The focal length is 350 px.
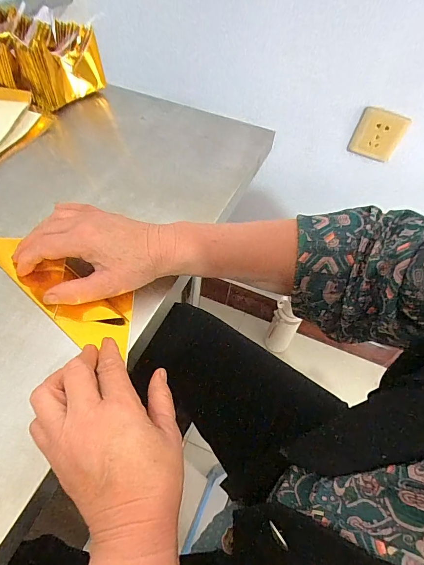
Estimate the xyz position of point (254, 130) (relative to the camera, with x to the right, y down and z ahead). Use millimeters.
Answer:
(61, -219, 555)

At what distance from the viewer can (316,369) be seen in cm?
108.4

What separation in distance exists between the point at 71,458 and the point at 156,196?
31.8 centimetres

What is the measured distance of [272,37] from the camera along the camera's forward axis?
632 mm

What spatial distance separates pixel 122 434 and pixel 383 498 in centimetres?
16.8

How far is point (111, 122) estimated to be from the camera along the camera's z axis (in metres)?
0.55

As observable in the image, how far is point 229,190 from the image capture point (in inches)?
18.40

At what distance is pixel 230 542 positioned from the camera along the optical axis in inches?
11.35

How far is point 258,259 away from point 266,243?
0.051ft

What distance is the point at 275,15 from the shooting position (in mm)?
587

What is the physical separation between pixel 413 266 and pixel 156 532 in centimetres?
27.4

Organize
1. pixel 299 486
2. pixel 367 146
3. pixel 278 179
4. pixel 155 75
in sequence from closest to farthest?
pixel 299 486 → pixel 367 146 → pixel 278 179 → pixel 155 75

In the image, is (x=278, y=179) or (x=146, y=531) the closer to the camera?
(x=146, y=531)

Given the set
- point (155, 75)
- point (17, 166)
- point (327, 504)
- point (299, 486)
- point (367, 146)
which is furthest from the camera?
point (155, 75)

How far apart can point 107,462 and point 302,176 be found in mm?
771

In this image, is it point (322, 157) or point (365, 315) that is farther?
point (322, 157)

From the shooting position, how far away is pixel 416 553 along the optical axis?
17.0 centimetres

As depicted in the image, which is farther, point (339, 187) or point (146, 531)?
point (339, 187)

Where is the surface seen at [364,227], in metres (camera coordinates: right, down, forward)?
(0.141, -0.048, 0.340)

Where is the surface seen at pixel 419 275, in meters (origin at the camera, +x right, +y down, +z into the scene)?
(0.164, -0.003, 0.285)

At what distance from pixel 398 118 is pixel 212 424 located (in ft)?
2.16

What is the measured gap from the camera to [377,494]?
0.669 feet

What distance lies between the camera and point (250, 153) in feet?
1.71
